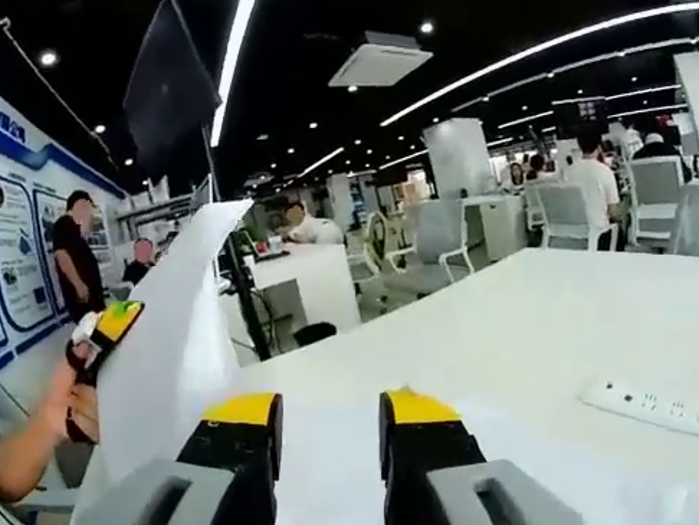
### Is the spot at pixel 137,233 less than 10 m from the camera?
yes

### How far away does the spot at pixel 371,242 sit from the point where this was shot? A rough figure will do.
2.6 m

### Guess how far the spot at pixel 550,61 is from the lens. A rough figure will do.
3.2 m

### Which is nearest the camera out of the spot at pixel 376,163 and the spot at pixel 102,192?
the spot at pixel 102,192

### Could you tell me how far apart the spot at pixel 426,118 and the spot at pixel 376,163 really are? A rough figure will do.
1.4 m

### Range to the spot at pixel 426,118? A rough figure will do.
5.2 m

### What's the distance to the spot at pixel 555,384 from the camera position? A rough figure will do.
0.3 m

